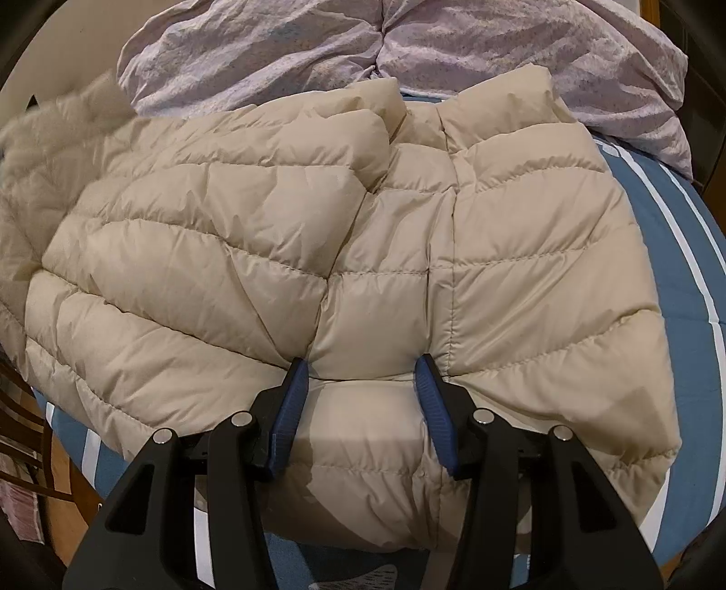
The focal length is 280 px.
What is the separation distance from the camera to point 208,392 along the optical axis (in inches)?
3.57

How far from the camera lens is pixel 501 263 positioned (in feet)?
0.340

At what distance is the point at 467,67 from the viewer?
0.865ft

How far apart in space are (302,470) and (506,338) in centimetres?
8.9

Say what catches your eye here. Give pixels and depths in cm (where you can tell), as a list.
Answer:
- beige quilted puffer jacket (363, 253): 12.1 cm
- crumpled lilac duvet (409, 50)

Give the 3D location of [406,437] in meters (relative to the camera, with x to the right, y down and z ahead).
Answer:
(0.015, 0.048, 0.086)

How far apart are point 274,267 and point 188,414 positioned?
7.0 centimetres

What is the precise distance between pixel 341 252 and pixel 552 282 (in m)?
0.091

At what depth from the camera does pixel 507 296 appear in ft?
0.330

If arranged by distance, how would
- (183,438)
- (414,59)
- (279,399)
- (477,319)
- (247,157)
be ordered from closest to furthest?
(183,438)
(279,399)
(477,319)
(247,157)
(414,59)

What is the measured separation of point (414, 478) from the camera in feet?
0.266

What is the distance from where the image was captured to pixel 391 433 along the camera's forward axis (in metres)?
0.088

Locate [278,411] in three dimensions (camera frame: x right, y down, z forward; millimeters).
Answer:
(-26, 36, 78)

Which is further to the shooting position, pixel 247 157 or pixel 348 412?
pixel 247 157

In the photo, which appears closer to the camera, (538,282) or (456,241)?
(538,282)

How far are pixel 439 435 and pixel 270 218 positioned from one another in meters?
0.108

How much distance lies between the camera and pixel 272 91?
33.8 centimetres

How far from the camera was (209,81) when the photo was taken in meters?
0.328
